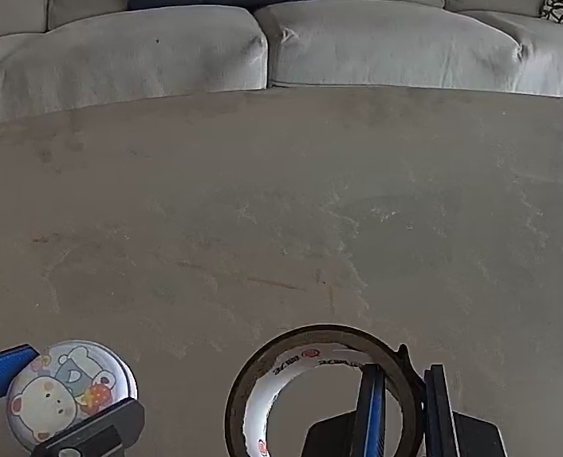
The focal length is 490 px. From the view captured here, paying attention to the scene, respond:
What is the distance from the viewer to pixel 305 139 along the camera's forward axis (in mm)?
493

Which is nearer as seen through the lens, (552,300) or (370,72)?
(552,300)

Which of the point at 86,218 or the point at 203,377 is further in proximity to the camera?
the point at 86,218

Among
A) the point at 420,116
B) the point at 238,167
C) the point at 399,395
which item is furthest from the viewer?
the point at 420,116

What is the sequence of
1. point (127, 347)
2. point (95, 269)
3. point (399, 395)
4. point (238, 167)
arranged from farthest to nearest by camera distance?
point (238, 167)
point (95, 269)
point (127, 347)
point (399, 395)

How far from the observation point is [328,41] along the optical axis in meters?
1.17

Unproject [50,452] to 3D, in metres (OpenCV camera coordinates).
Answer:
(-0.075, 0.064, 0.127)

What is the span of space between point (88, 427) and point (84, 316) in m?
0.15

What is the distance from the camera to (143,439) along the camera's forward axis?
0.21 metres

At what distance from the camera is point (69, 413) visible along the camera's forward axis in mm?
159

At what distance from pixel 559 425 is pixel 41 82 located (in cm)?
123.3

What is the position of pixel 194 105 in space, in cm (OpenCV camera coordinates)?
(-11.1, -14.9, 58.6)

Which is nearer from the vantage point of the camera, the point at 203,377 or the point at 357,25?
the point at 203,377

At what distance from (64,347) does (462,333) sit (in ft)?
0.69

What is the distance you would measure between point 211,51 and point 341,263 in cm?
95.5

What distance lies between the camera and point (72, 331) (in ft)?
0.89

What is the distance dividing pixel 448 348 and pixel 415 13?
4.265 feet

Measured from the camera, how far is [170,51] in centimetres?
112.1

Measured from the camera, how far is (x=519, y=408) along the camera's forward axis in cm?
21.3

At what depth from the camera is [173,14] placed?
1288 mm

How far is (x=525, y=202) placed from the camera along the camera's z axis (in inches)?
15.20

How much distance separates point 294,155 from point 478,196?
0.565 feet

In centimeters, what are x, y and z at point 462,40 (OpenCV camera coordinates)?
(46.9, -52.7, 120.5)
